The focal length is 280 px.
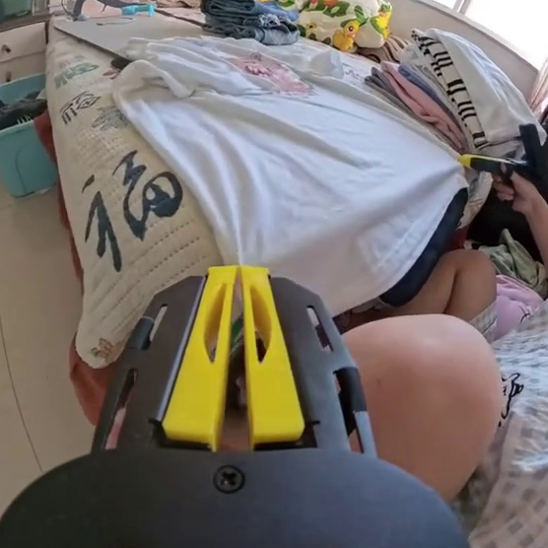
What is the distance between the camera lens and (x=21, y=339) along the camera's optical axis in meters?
0.591

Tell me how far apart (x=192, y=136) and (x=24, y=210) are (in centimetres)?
106.4

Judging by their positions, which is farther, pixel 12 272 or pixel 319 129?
pixel 12 272

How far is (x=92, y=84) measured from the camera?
1.261ft

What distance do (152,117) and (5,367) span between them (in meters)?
0.820

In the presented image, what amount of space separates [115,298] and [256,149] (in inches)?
9.19

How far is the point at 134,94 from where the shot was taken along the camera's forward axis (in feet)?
1.129

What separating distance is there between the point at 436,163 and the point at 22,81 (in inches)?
71.54

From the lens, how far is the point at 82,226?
25.8 cm

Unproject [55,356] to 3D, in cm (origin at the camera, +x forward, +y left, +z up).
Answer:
(61.7, 62.0, -25.0)

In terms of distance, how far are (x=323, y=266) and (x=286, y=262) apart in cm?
5.0

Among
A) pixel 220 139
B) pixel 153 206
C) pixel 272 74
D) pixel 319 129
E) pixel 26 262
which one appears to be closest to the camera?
pixel 153 206

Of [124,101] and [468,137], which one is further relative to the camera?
[468,137]

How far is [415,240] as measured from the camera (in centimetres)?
36.8

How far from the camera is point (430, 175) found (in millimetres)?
451

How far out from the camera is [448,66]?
0.635m

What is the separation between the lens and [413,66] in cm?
73.6

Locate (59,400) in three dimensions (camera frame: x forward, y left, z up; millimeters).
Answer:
(562, 571, -360)

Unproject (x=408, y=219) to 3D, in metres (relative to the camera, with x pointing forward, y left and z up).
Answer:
(0.374, -0.196, 0.076)

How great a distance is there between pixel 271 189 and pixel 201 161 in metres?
0.080

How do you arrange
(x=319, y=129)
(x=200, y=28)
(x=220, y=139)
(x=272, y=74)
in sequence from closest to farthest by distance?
(x=220, y=139)
(x=319, y=129)
(x=272, y=74)
(x=200, y=28)

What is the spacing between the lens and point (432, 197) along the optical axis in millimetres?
447
